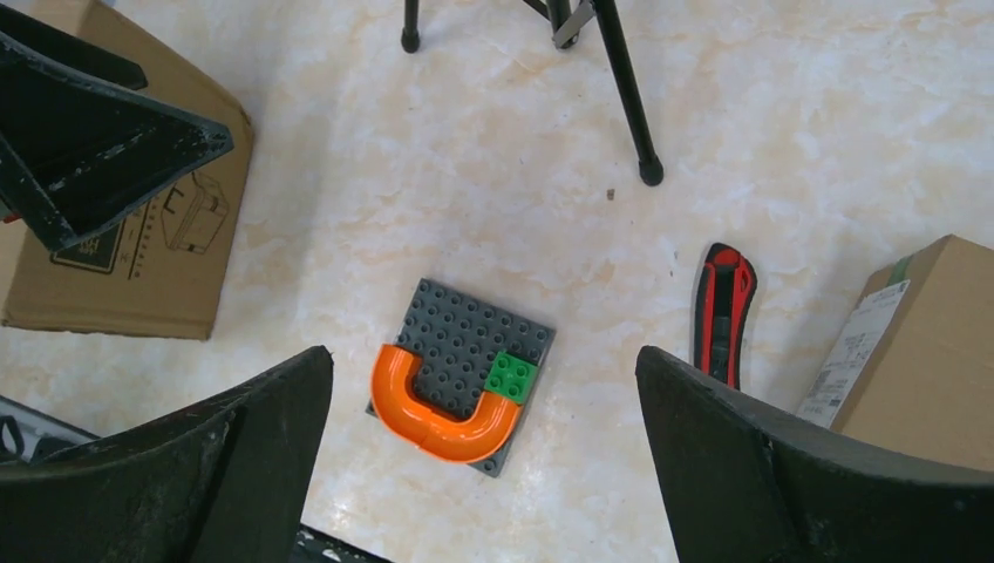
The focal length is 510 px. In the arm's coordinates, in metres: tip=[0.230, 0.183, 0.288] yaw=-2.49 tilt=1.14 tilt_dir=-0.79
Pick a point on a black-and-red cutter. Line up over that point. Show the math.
Black-and-red cutter: pixel (726, 290)
Where the gripper would land: (579, 392)
Error right in the image ~ 0.114 m
Error up in the image ~ 0.073 m
Image right, in the arm's axes = (cos(yaw), sin(yaw)) = (cos(-2.49), sin(-2.49)) = (-0.795, -0.606)
Image up, in the arm's axes = (-sin(yaw), cos(yaw)) = (0.606, -0.795)
Move = error right * image right + error up * image up = 0.114 * (-0.795, -0.606) + 0.073 * (0.606, -0.795) = (-0.046, -0.127) m
New position = tip + move = (0.230, 0.183) + (-0.046, -0.127) = (0.184, 0.056) m
Distance to move = sqrt((-0.046)**2 + (-0.127)**2) = 0.135 m
Lined up before the move (within 0.02 m)? 0.135 >= 0.02, so no
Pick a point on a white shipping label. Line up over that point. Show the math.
White shipping label: pixel (871, 317)
Where the gripper would land: (579, 392)
Error right in the image ~ 0.192 m
Error up in the image ~ 0.042 m
Image right, in the arm's axes = (cos(yaw), sin(yaw)) = (cos(-2.49), sin(-2.49)) = (-0.795, -0.606)
Image up, in the arm's axes = (-sin(yaw), cos(yaw)) = (0.606, -0.795)
Move = error right * image right + error up * image up = 0.192 * (-0.795, -0.606) + 0.042 * (0.606, -0.795) = (-0.127, -0.150) m
New position = tip + move = (0.230, 0.183) + (-0.127, -0.150) = (0.103, 0.033) m
Distance to move = sqrt((-0.127)**2 + (-0.150)**2) = 0.197 m
Lined up before the move (within 0.02 m)? 0.197 >= 0.02, so no
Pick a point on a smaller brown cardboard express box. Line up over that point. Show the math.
Smaller brown cardboard express box: pixel (133, 284)
Where the gripper would land: (579, 392)
Error right in the image ~ -0.355 m
Error up in the image ~ 0.086 m
Image right, in the arm's axes = (cos(yaw), sin(yaw)) = (cos(-2.49), sin(-2.49)) = (-0.795, -0.606)
Image up, in the arm's axes = (-sin(yaw), cos(yaw)) = (0.606, -0.795)
Move = error right * image right + error up * image up = -0.355 * (-0.795, -0.606) + 0.086 * (0.606, -0.795) = (0.334, 0.147) m
New position = tip + move = (0.230, 0.183) + (0.334, 0.147) = (0.564, 0.330) m
Distance to move = sqrt(0.334**2 + 0.147**2) = 0.365 m
Lined up before the move (within 0.02 m)? 0.365 >= 0.02, so no
